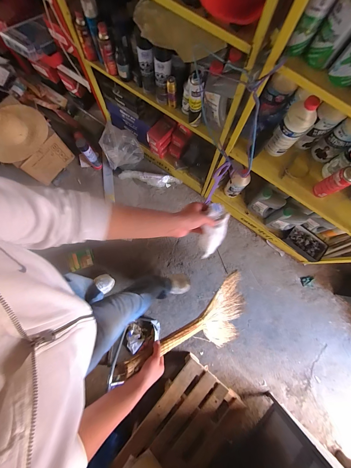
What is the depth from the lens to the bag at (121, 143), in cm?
137.4
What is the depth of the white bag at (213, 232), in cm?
52.7
